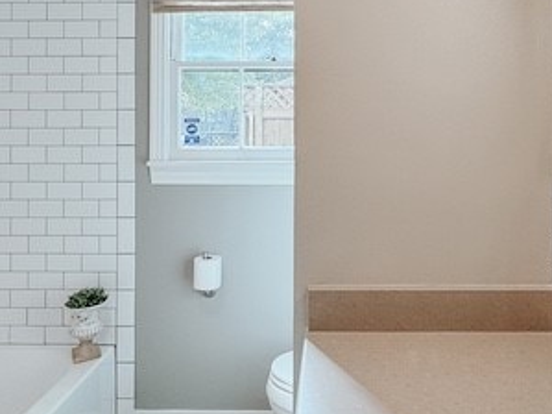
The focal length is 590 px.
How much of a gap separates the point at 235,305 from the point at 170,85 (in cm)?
111

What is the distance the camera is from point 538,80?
51.9 inches

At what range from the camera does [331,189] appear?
1414 mm

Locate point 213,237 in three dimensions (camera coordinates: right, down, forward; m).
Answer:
(-0.29, 0.14, 2.93)

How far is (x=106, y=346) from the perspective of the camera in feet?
9.90

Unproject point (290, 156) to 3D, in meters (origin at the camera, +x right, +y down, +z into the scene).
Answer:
(0.08, -0.25, 2.83)

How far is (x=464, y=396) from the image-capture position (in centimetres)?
103

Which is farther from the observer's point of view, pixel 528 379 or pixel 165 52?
pixel 165 52

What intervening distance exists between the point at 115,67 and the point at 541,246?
2.23 meters

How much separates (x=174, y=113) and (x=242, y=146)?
1.20ft

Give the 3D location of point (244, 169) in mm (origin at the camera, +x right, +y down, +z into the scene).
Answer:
(-140, -188, 2866)

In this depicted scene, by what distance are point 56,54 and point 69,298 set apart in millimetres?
1160

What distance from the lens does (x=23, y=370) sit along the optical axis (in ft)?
9.81

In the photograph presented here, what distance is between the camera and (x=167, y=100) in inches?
115

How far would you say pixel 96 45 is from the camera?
2906mm

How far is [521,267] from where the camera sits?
136 centimetres

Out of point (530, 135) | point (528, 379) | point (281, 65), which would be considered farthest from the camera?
point (281, 65)

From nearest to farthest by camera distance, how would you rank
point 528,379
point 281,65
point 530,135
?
point 528,379 < point 530,135 < point 281,65

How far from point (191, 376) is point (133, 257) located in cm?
64

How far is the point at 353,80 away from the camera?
4.52ft

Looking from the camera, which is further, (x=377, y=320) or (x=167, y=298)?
(x=167, y=298)

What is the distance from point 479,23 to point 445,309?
0.69m

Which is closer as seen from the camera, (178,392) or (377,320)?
(377,320)
